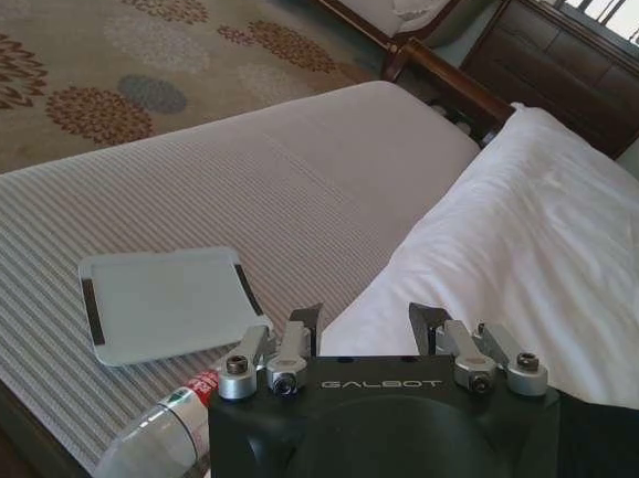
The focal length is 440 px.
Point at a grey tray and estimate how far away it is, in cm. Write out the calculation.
Position in the image: (166, 304)
Edge pixels: (87, 316), (249, 283)
Size in the image = sqrt((249 - 87)**2 + (316 - 283)**2) = 165 px
Physical size ~ 18.8 cm
Distance = focal length * physical size / size in the image = 440 * 18.8 / 165 = 50.1 cm
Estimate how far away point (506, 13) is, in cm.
263.7
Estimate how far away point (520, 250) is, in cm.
65.3
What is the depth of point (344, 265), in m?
0.707
